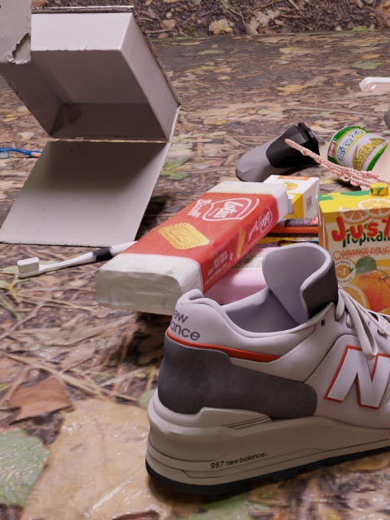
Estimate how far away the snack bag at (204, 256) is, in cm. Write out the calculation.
Edges: (107, 306), (280, 183)
Real span ≈ 18.2 cm
Span in the image = √((280 - 107)² + (306 - 183)²) = 212 px
Focal length ≈ 760 px
Depth = focal length · real span / span in the image = 760 · 18.2 / 212 = 65.2 cm
